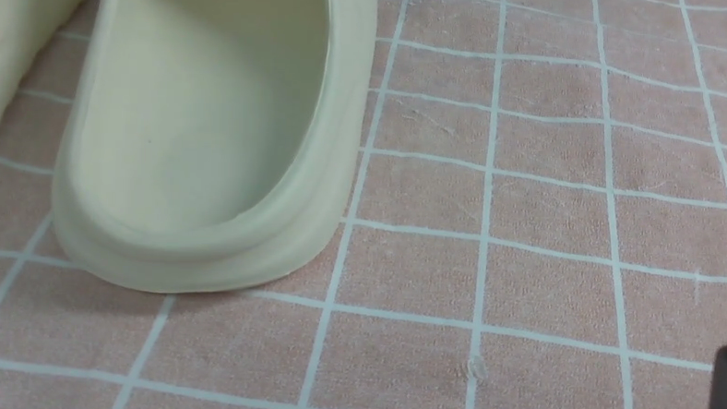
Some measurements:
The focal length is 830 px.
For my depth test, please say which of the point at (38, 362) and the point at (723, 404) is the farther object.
The point at (38, 362).
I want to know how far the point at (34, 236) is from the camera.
29.0 centimeters.
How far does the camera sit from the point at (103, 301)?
27.1 centimeters.
